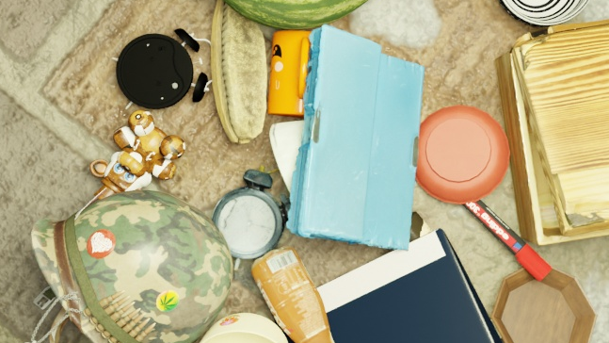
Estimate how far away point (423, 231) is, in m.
1.020
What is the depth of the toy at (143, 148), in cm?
101.8
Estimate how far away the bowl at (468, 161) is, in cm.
103.7
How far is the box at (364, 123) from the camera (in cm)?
97.5
